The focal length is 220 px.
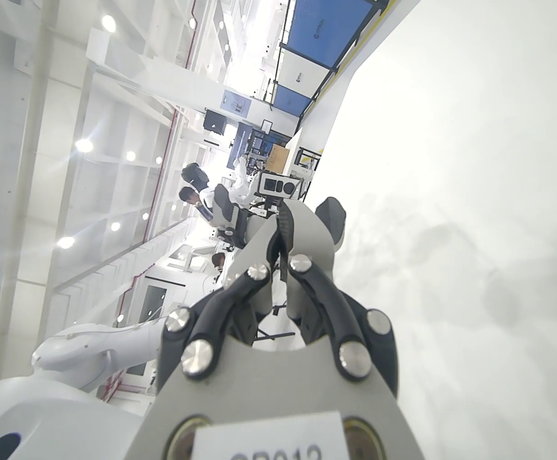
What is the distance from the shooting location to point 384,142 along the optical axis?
31.9cm

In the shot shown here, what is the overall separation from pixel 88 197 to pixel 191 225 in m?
2.678

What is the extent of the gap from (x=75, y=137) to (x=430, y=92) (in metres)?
4.414

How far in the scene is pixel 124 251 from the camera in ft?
16.078

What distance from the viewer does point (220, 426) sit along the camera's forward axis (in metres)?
0.050

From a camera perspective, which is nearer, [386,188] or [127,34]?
[386,188]

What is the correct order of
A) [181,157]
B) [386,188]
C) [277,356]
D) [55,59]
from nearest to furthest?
[277,356] < [386,188] < [55,59] < [181,157]

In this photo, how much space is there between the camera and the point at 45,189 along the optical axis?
3010mm

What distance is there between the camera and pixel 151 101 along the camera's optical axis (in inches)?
172.42

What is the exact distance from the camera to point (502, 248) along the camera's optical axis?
140 mm

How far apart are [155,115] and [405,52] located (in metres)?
5.683

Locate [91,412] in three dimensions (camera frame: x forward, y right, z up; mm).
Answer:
(329, -283, -276)

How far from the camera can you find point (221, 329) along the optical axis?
0.069 m

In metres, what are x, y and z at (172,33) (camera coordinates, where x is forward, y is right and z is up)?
(4.101, -2.217, 4.151)

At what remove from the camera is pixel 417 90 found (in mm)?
273

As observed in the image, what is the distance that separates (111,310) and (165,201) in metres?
2.797

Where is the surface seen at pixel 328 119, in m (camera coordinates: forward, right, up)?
(2.930, 0.758, 1.651)

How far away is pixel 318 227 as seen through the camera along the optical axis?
0.341ft

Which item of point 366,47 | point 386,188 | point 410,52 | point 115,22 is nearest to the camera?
point 386,188

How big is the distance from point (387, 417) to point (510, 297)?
14.6 cm

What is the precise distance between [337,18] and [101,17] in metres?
3.554

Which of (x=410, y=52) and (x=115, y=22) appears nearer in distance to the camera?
(x=410, y=52)

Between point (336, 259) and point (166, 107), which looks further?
point (166, 107)
